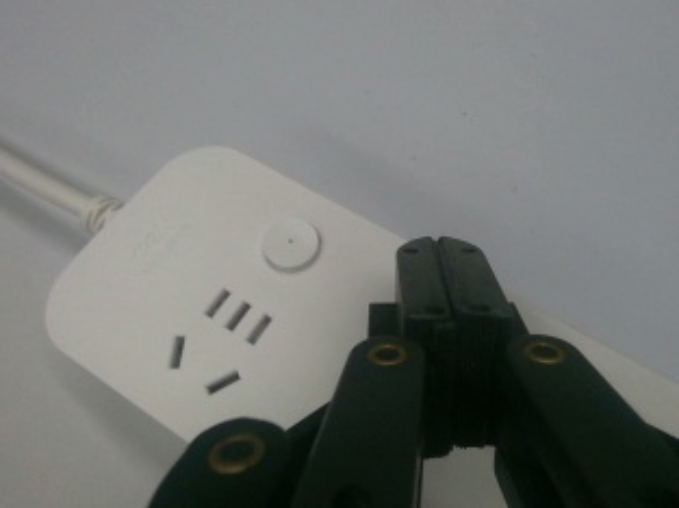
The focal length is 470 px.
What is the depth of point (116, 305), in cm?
11.3
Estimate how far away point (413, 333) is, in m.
0.07
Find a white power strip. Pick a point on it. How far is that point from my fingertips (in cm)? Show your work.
Where the fingertips would meet: pixel (420, 274), depth ≈ 11.2 cm
White power strip: pixel (209, 298), depth ≈ 11.4 cm
Ahead = object depth − fingertip depth = 11.4 − 11.2 = 0.2 cm
Right of the fingertips ≈ -5.1 cm
Down from the fingertips ≈ 0.6 cm
Straight-line distance = √(ahead² + right² + down²) = √(0.2² + (-5.1)² + 0.6²) = 5.1 cm
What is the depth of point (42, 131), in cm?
17.3
